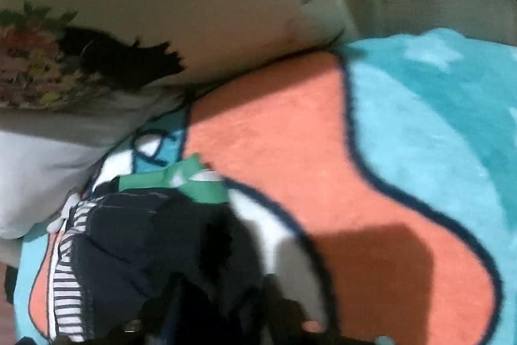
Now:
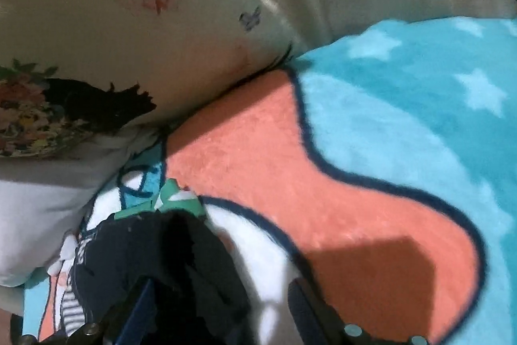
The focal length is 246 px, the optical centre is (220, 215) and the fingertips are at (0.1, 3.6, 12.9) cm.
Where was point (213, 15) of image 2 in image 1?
out of view
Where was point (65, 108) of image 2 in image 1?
[81, 60]
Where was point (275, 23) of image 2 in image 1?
[330, 2]
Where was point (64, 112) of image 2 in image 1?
[79, 64]
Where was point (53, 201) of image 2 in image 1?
[60, 158]
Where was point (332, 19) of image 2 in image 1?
[390, 12]
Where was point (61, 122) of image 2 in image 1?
[76, 75]
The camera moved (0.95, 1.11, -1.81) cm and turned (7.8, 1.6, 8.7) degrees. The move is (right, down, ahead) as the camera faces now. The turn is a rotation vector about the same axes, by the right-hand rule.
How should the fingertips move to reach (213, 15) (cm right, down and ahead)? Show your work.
In image 1: out of view, so can't triangulate
Estimated depth ≈ 11.8 cm
Right of the camera ≈ -0.5 cm
Down from the camera ≈ -12.7 cm
From the fingertips = (right, down, depth) − fingertips = (-0.5, -12.7, 11.8) − (0.1, 3.6, 12.9) = (-0.6, -16.3, -1.1) cm
Is that point where the fingertips would close? no
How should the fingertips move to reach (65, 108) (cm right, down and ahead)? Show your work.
In image 1: (81, 60)
Lens distortion: too large to triangulate
Estimated depth ≈ 14.1 cm
Right of the camera ≈ -11.3 cm
Down from the camera ≈ -7.8 cm
From the fingertips = (right, down, depth) − fingertips = (-11.3, -7.8, 14.1) − (0.1, 3.6, 12.9) = (-11.4, -11.4, 1.2) cm
Is that point where the fingertips would close? no
